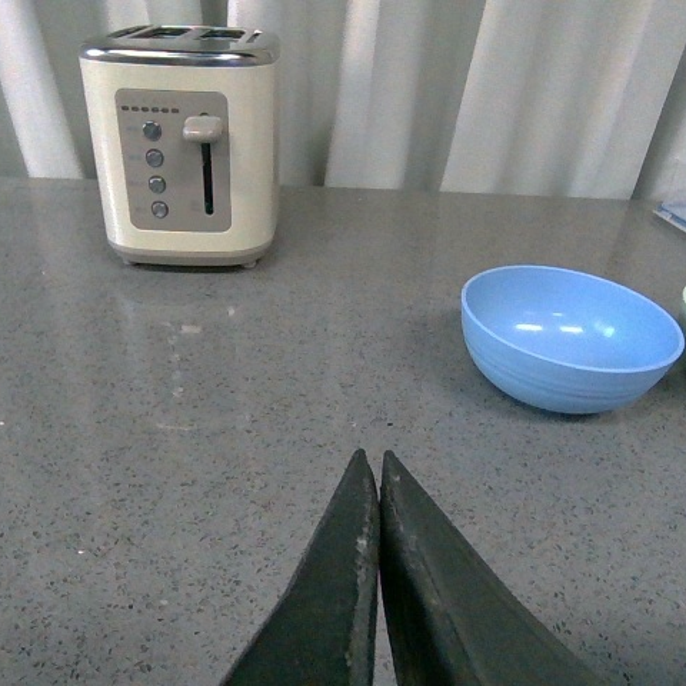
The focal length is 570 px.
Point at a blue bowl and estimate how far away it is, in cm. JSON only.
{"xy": [572, 336], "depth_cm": 40.1}
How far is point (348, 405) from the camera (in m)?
0.355
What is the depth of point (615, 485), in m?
0.306
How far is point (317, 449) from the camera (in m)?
0.320
